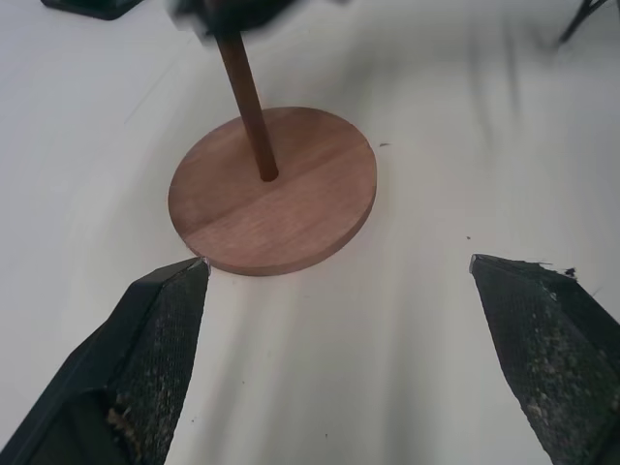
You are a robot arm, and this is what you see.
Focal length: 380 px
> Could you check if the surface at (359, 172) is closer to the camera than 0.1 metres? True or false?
False
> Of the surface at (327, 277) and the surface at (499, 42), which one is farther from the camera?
It would be the surface at (499, 42).
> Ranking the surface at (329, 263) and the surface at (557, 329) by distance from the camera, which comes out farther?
The more distant is the surface at (329, 263).
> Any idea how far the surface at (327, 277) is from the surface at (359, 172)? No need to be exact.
That's roughly 0.07 metres.
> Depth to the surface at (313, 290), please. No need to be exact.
About 0.21 metres.
